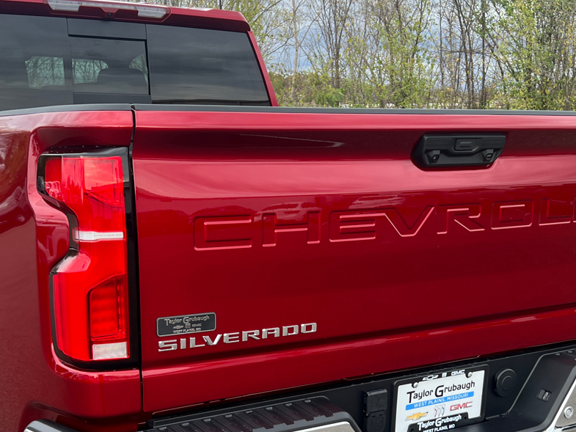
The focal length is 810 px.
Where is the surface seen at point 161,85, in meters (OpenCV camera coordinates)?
(-0.61, -0.62, 4.01)

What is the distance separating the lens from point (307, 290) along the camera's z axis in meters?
1.99

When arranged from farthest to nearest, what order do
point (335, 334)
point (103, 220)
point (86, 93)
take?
point (86, 93) > point (335, 334) > point (103, 220)

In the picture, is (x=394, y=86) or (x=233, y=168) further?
(x=394, y=86)

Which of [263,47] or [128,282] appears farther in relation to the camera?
[263,47]

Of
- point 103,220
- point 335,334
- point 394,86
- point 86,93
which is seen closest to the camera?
point 103,220

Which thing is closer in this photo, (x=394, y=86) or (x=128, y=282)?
(x=128, y=282)

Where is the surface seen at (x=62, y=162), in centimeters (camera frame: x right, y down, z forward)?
(-48, -11, 177)

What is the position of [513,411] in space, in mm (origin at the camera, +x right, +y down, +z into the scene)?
(687, 594, 2418)

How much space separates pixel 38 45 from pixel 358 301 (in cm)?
231

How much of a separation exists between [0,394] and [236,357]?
0.64 meters

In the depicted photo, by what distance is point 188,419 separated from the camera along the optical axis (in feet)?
6.17

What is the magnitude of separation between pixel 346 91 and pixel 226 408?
18.7 m

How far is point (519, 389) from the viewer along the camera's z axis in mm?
2438

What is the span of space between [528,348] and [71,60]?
2.46 meters

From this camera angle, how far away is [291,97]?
20.0 meters

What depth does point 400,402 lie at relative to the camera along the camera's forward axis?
2183mm

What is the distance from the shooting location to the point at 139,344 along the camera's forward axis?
180 cm

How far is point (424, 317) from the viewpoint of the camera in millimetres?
2203

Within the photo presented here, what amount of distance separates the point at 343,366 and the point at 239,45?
8.42 feet

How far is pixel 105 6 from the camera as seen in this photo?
3822 millimetres

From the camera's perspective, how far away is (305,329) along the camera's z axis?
2004mm

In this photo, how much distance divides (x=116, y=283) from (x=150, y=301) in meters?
0.09
